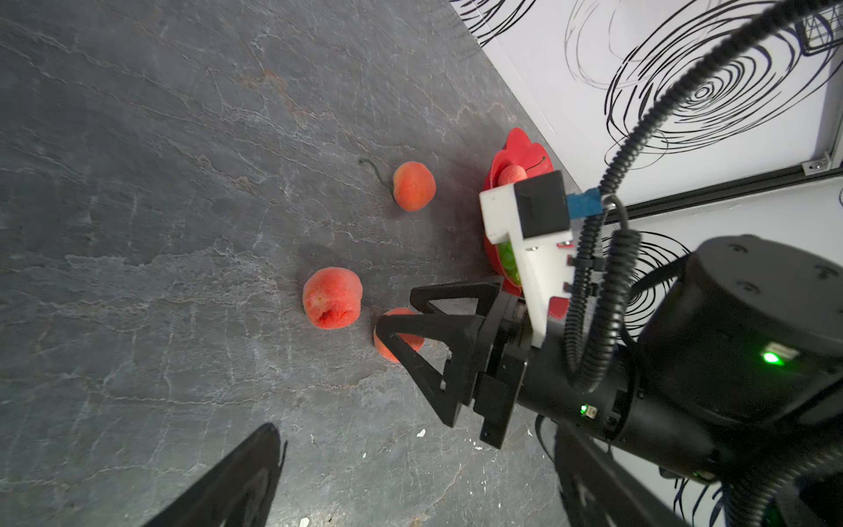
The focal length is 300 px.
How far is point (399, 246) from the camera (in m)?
0.29
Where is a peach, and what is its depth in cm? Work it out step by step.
Location: (332, 288)
Opposite edges: (303, 298), (361, 298)
Apparent size = 361 - 303 = 58 px
Physical size ≈ 3.9 cm
Depth = focal length × physical size / apparent size = 300 × 3.9 / 58 = 20.2 cm
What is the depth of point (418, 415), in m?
0.28
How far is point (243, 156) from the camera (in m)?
0.20
